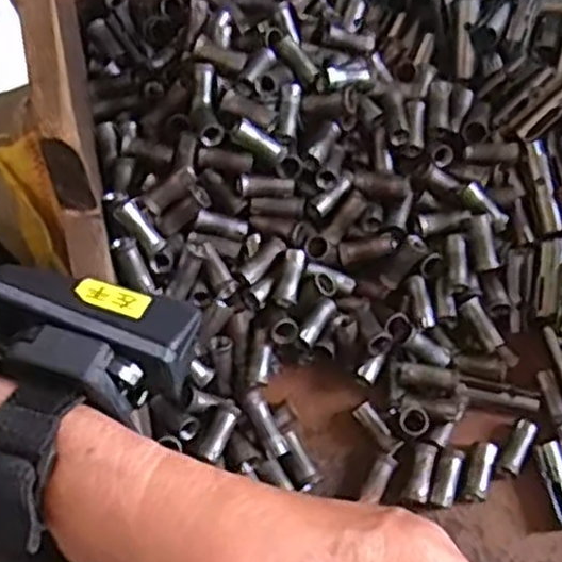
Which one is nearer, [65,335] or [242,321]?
[65,335]

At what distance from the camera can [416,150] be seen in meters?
0.37

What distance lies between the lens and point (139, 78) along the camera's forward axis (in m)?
0.41

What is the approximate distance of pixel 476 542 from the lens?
34.5 cm

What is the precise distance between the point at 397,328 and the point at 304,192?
0.07 metres

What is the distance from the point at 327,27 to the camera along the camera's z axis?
0.40 metres

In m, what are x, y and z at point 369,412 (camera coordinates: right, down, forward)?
(0.039, 0.058, 0.356)

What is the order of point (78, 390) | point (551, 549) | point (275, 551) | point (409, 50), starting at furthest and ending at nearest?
1. point (409, 50)
2. point (551, 549)
3. point (78, 390)
4. point (275, 551)

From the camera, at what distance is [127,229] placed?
34.9 centimetres

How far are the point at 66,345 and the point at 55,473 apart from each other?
4.1 centimetres

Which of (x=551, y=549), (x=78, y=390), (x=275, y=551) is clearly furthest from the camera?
(x=551, y=549)

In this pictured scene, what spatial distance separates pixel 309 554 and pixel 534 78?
252 mm

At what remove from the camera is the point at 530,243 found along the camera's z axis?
14.65 inches

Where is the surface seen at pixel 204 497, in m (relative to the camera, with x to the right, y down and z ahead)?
(-0.022, 0.063, 0.233)

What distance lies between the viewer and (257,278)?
36.5cm

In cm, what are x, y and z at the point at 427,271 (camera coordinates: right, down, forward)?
(6.6, -0.4, 36.5)

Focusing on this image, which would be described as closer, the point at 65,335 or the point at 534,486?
the point at 65,335

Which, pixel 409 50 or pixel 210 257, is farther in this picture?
pixel 409 50

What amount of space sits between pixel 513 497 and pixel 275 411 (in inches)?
4.32

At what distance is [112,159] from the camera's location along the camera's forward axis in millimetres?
378

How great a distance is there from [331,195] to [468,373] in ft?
0.33

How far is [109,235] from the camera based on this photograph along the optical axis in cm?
34.7
